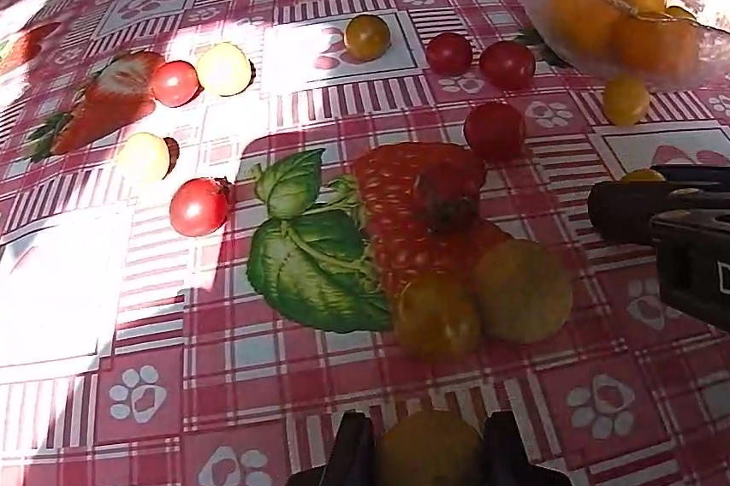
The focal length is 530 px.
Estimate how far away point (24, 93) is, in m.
0.233
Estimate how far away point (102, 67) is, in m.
0.238
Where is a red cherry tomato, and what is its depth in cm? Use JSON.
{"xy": [507, 61], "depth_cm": 19.9}
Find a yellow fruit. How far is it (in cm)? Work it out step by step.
Pixel: (520, 284)
Endpoints: (510, 239), (535, 341)
Apparent size = √((535 - 510)² + (341 - 239)²) = 105 px
True size ≈ 2.7 cm
Distance = focal length · true size / apparent size = 530 · 2.7 / 105 = 13.6 cm
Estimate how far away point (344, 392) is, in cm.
13.5
